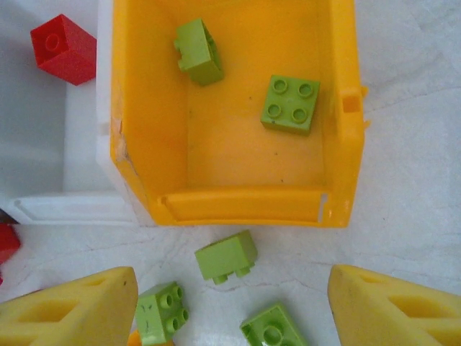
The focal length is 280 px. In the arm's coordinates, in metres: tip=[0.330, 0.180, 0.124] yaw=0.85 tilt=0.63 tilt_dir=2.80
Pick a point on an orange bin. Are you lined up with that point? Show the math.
Orange bin: pixel (238, 206)
Spot straight below the gripper: (272, 241)
Error right in the image ≈ -0.015 m
Error up in the image ≈ 0.024 m
Image right, in the arm's axes = (cos(yaw), sin(yaw)) = (cos(0.85), sin(0.85)) = (0.660, 0.751)
Image up, in the arm's axes = (-sin(yaw), cos(yaw)) = (-0.751, 0.660)
Move = error right · image right + error up · image up = -0.015 · (0.660, 0.751) + 0.024 · (-0.751, 0.660) = (-0.028, 0.005) m
New position = tip + move = (0.330, 0.180) + (-0.028, 0.005) = (0.302, 0.185) m
Distance to move = √((-0.028)² + 0.005²) = 0.028 m
Lined up (within 0.02 m)? 0.028 ≥ 0.02, so no
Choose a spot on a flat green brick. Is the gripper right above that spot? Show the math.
Flat green brick: pixel (290, 104)
Spot straight below the gripper: (272, 241)
Error right in the image ≈ 0.017 m
Error up in the image ≈ 0.088 m
Image right, in the arm's axes = (cos(yaw), sin(yaw)) = (cos(0.85), sin(0.85)) = (0.660, 0.751)
Image up, in the arm's axes = (-sin(yaw), cos(yaw)) = (-0.751, 0.660)
Move = error right · image right + error up · image up = 0.017 · (0.660, 0.751) + 0.088 · (-0.751, 0.660) = (-0.055, 0.071) m
New position = tip + move = (0.330, 0.180) + (-0.055, 0.071) = (0.275, 0.251) m
Distance to move = √((-0.055)² + 0.071²) = 0.090 m
Lined up (within 0.02 m)? 0.090 ≥ 0.02, so no
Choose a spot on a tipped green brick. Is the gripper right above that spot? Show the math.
Tipped green brick: pixel (199, 51)
Spot straight below the gripper: (272, 241)
Error right in the image ≈ -0.039 m
Error up in the image ≈ 0.125 m
Image right, in the arm's axes = (cos(yaw), sin(yaw)) = (cos(0.85), sin(0.85)) = (0.660, 0.751)
Image up, in the arm's axes = (-sin(yaw), cos(yaw)) = (-0.751, 0.660)
Move = error right · image right + error up · image up = -0.039 · (0.660, 0.751) + 0.125 · (-0.751, 0.660) = (-0.120, 0.053) m
New position = tip + move = (0.330, 0.180) + (-0.120, 0.053) = (0.210, 0.233) m
Distance to move = √((-0.120)² + 0.053²) = 0.131 m
Lined up (within 0.02 m)? 0.131 ≥ 0.02, so no
